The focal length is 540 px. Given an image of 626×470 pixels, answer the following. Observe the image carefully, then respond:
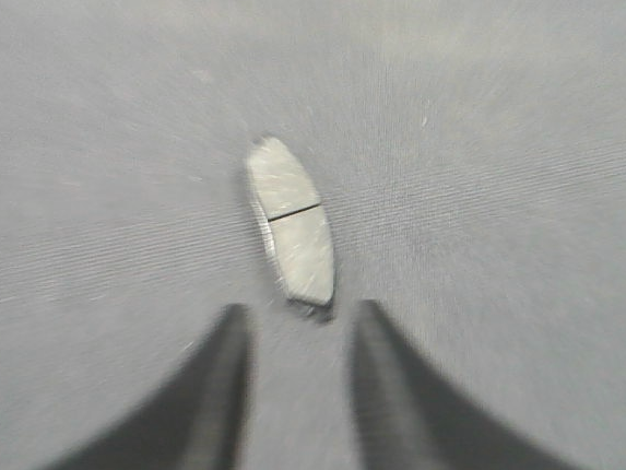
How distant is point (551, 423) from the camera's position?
0.970 feet

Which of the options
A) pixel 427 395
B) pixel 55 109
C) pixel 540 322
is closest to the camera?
pixel 427 395

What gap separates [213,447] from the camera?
0.07 m

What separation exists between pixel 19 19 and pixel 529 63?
1.166 feet

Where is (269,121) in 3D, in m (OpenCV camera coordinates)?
(-0.029, -0.074, 0.347)

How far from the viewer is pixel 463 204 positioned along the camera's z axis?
1.099 ft

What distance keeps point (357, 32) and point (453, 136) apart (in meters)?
0.10

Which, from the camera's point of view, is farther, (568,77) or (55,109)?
(568,77)

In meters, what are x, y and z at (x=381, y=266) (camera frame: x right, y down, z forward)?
(0.040, 0.018, 0.318)

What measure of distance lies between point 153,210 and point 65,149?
2.76 inches

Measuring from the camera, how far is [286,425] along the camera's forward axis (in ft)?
0.94

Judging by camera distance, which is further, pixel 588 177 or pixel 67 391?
pixel 588 177

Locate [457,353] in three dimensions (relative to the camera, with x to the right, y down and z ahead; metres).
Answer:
(0.079, 0.065, 0.304)

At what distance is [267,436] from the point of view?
284 millimetres

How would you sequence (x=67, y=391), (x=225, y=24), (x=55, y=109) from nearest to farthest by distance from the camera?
(x=67, y=391)
(x=55, y=109)
(x=225, y=24)

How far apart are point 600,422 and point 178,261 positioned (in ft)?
0.80

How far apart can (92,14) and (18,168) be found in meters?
0.12

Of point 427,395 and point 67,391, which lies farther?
point 67,391

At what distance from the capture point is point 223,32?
0.37 m

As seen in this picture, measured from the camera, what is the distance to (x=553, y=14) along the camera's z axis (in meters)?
0.40

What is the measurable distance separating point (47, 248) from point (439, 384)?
0.28 m

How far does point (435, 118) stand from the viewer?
356 mm

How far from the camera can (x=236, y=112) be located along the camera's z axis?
34.8 cm
